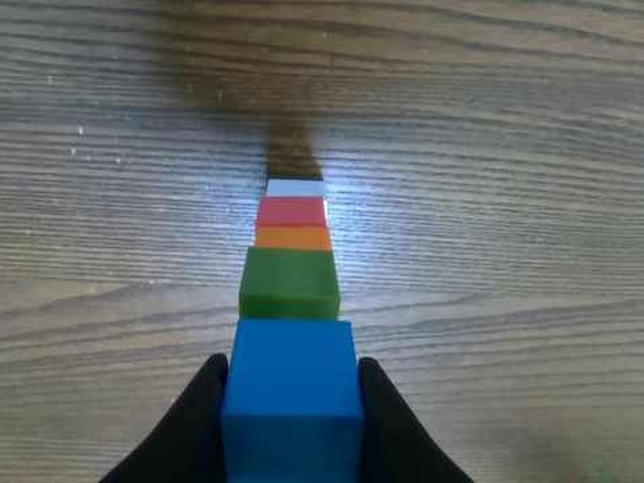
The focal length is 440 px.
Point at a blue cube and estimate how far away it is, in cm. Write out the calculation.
Position in the image: (293, 407)
Endpoints: (224, 401), (360, 401)
Size in the image = 360 - 224 = 136 px
True size ≈ 2.5 cm
Depth = focal length × true size / size in the image = 440 × 2.5 / 136 = 8.1 cm
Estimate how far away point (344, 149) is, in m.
0.197
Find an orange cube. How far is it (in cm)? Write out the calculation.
Position in the image: (274, 236)
Endpoints: (257, 237), (329, 238)
Size in the image = √((329 - 257)² + (238 - 237)²) = 72 px
True size ≈ 2.4 cm
Depth = focal length × true size / size in the image = 440 × 2.4 / 72 = 14.7 cm
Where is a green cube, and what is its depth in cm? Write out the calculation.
Position in the image: (289, 286)
Endpoints: (242, 282), (337, 285)
Size in the image = √((337 - 242)² + (285 - 282)²) = 95 px
True size ≈ 2.6 cm
Depth = focal length × true size / size in the image = 440 × 2.6 / 95 = 12.0 cm
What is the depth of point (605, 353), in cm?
24.6
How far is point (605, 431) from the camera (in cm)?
27.3
